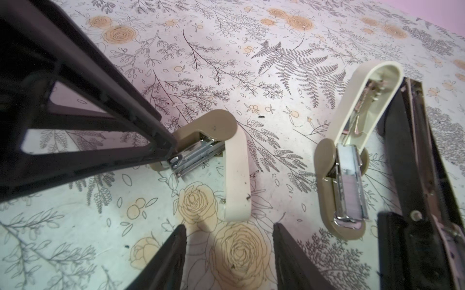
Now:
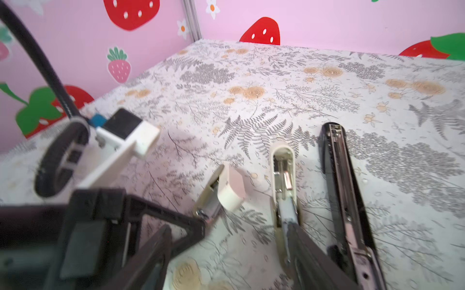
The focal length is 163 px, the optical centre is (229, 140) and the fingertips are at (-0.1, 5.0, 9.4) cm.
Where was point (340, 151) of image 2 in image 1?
[418, 111]
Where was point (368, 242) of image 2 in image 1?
[453, 218]
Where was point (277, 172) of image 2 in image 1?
[356, 107]
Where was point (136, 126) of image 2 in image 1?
out of view
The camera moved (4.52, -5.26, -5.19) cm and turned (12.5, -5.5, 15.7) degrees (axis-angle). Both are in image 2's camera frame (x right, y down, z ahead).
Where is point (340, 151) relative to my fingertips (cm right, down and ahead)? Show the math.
In image 1: (418, 111)
Lens distortion: small
Corrected for the turn = (418, 111) rotated by (-12.5, 5.5, -15.7) degrees = (436, 90)
Parallax in x = 436 - 340 = 96 px
Pixels from centre = 436 - 229 = 207 px
Depth = (focal length × move right - pixels from centre × move ahead) / parallax = (163 × 4.52 - 207 × (-5.19)) / 96 = (736.76 - (-1074.33)) / 96 = 1811.09 / 96 = 18.9 cm
Right of the camera ≈ 12.9 cm
Down from the camera ≈ 1.1 cm
Offset = (right, down, depth) - fingertips = (12.9, 1.1, 18.9) - (-0.1, 5.0, 9.4) = (13.0, -3.9, 9.5) cm
Between the fingers? no
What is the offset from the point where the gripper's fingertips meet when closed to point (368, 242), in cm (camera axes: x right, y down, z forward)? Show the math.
In image 1: (453, 218)
Lens distortion: small
Corrected for the turn = (453, 218) rotated by (-12.5, 5.5, -15.7) degrees = (558, 196)
Parallax in x = 558 - 368 = 190 px
Pixels from centre = 558 - 229 = 329 px
Depth = (focal length × move right - pixels from centre × move ahead) / parallax = (163 × 4.52 - 329 × (-5.19)) / 190 = (736.76 - (-1707.51)) / 190 = 2444.27 / 190 = 12.9 cm
Right of the camera ≈ 11.0 cm
Down from the camera ≈ 7.6 cm
Offset = (right, down, depth) - fingertips = (11.0, 7.6, 12.9) - (-0.1, 5.0, 9.4) = (11.1, 2.6, 3.5) cm
Between the fingers? no
